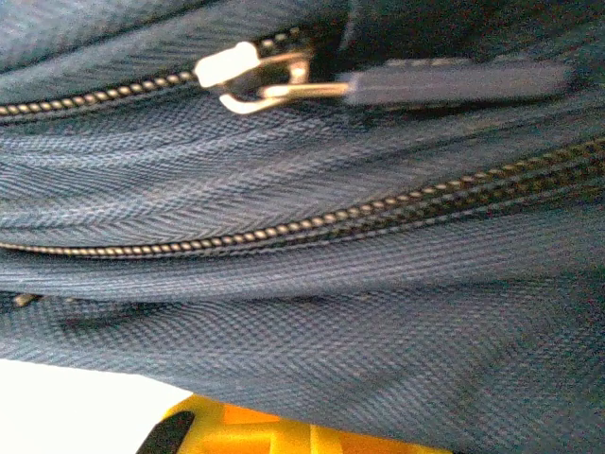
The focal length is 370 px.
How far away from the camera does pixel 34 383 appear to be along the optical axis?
149 mm

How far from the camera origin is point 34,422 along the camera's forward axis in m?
0.14

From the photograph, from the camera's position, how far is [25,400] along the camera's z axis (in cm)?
14.7

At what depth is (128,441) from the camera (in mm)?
132

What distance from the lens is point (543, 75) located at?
0.08 m

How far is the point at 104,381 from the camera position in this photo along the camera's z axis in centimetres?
14.1

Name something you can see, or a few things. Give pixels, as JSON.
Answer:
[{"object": "silver zipper slider", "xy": [253, 76]}]

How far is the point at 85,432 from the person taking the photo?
13.7cm

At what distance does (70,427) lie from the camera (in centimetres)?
13.9
